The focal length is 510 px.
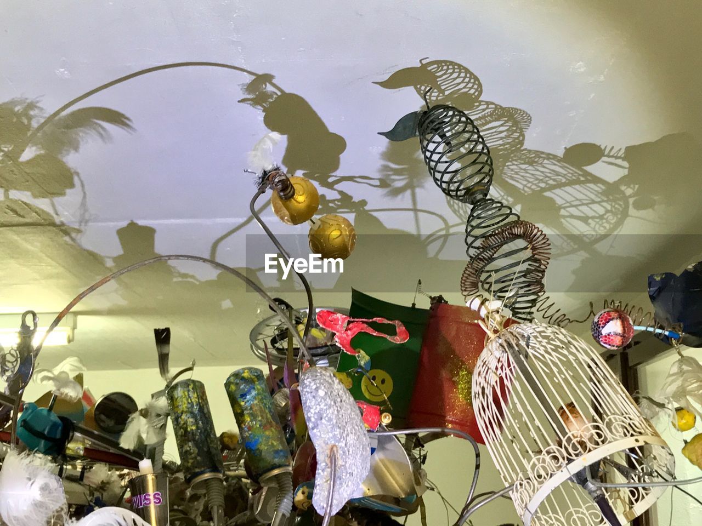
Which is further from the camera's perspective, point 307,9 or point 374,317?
point 374,317

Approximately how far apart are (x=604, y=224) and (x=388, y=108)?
697 millimetres

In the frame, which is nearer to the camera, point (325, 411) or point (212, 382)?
point (325, 411)

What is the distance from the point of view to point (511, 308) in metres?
0.94

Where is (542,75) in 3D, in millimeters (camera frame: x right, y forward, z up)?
(317, 848, 310)

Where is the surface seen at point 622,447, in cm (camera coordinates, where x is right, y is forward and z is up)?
(31, 59, -21)

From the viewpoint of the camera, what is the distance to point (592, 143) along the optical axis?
1008 millimetres

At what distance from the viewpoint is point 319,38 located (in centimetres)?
78

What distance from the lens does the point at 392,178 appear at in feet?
3.66

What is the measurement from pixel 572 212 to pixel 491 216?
1.46 ft

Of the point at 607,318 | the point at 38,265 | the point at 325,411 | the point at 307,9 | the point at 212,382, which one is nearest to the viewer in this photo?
the point at 325,411

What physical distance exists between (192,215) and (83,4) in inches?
23.4

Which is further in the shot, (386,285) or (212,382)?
(212,382)

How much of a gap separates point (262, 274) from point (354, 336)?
700mm

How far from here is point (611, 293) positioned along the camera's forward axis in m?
1.68

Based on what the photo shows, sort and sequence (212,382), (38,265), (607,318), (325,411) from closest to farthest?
(325,411)
(607,318)
(38,265)
(212,382)

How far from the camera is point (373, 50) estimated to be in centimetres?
80

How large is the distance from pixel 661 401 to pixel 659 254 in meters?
0.55

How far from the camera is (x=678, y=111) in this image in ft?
3.03

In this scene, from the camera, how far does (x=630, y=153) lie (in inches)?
40.4

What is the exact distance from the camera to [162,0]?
0.71 m

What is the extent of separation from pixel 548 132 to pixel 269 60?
53 cm

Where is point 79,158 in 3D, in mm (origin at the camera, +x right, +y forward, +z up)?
(-557, 1053, 214)
